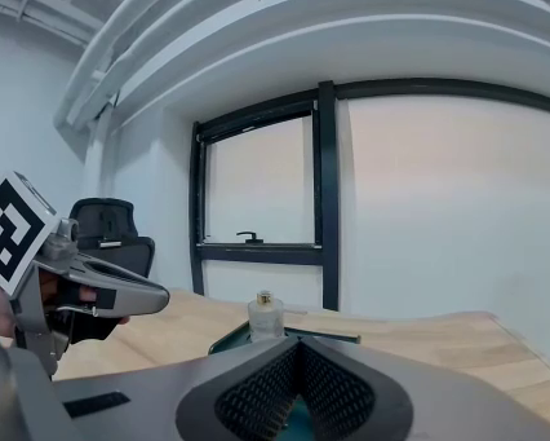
### Distance between the surface at x=231, y=260 and the surface at x=311, y=199 please
(Unit: centimetres)
Approximately 57.1cm.

### How long would a straight line from the surface at x=216, y=259 to the surface at x=269, y=314 be? (Unit: centimetres)
Approximately 92.8cm.

### Could you estimate how far the surface at x=280, y=317 is from the camera? (Unit: centimetres)
Approximately 32.7cm.

### Not the pixel distance, the real one: how far is the surface at x=404, y=199 from the surface at x=280, y=317? (Unit: centimetres)
Approximately 78.0cm.

### How far is the surface at x=404, y=199 from me, looking through this camera? (Unit: centimetres)
Approximately 76.9cm.

### Please report the distance between the lens and the surface at x=269, y=314. (Unit: centimetres)
Approximately 31.4cm.

